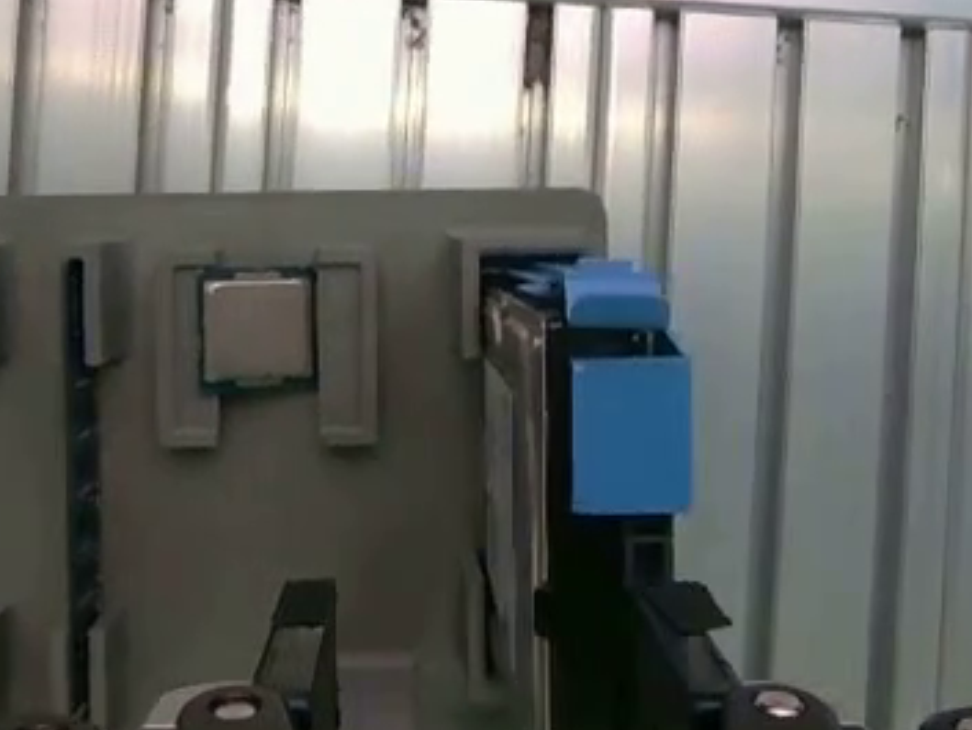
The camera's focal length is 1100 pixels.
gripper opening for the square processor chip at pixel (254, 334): 34 millimeters
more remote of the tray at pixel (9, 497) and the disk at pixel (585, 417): The tray
